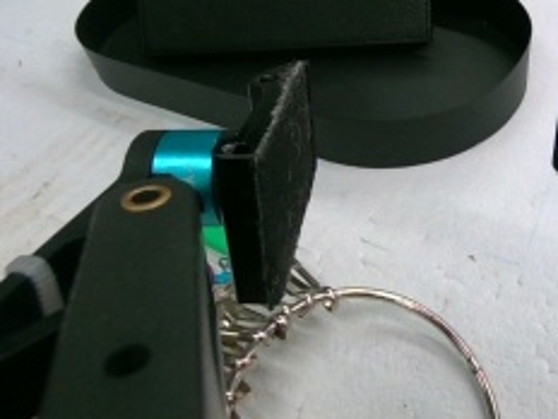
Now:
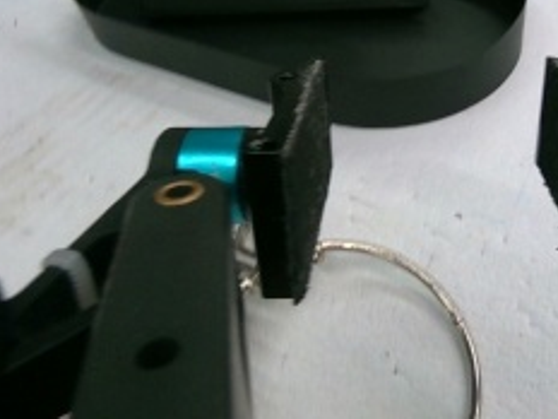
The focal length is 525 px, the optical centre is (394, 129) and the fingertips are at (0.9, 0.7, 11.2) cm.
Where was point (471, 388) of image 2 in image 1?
out of view
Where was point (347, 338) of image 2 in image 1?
[363, 389]
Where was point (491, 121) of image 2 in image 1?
[500, 159]
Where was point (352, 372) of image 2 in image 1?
out of view
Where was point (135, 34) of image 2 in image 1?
[140, 74]
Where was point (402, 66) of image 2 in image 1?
[408, 102]
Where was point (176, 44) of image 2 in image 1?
[181, 84]
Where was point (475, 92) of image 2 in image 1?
[482, 129]
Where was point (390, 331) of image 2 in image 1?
[408, 381]
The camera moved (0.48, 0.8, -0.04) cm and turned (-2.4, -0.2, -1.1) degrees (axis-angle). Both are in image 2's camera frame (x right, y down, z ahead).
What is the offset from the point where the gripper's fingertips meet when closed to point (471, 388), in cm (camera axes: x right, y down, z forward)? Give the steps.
In image 1: out of view, so can't triangulate
Depth by eye: about 16.3 cm
Right of the camera = (x - centre x) * depth / focal length = (471 - 394) * 16.3 / 525 = 2.4 cm
Down from the camera = (y - centre y) * depth / focal length = (388 - 129) * 16.3 / 525 = 8.0 cm
Offset = (right, down, depth) - fingertips = (2.4, 8.0, 16.3) - (0.9, 0.7, 11.2) = (1.5, 7.3, 5.1) cm
If I closed now, would that point be between the fingertips? no
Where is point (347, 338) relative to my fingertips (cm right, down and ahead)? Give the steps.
In image 1: (363, 389)
Lens distortion: small
Corrected for the turn = (363, 389) rotated by (2.4, 0.2, 1.1) degrees = (361, 361)
Disparity in y = 361 - 338 = 23 px
Pixels from centre = 361 - 129 = 232 px
Depth = (focal length * move down - pixels from centre * move ahead) / disparity = (525 * 0.8 - 232 * (-0.04)) / 23 = (420 - (-9.28)) / 23 = 429.28 / 23 = 18.7 cm
Right of the camera = (x - centre x) * depth / focal length = (347 - 394) * 18.7 / 525 = -1.7 cm
Down from the camera = (y - centre y) * depth / focal length = (338 - 129) * 18.7 / 525 = 7.4 cm
Offset = (right, down, depth) - fingertips = (-1.7, 7.4, 18.7) - (0.9, 0.7, 11.2) = (-2.6, 6.7, 7.5) cm
If I closed now, would that point be between the fingertips? no
